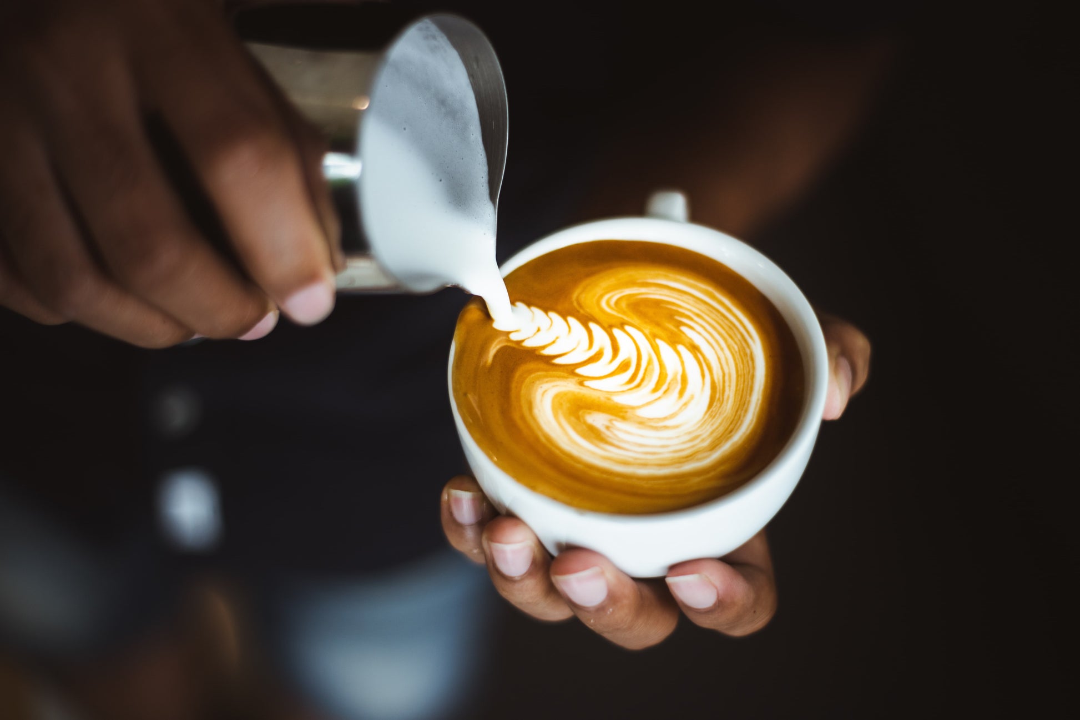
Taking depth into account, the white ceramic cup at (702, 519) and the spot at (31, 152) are twenty centimetres apart.
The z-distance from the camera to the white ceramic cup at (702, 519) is twenty-eight centimetres.
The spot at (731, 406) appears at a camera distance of thirty-two centimetres.
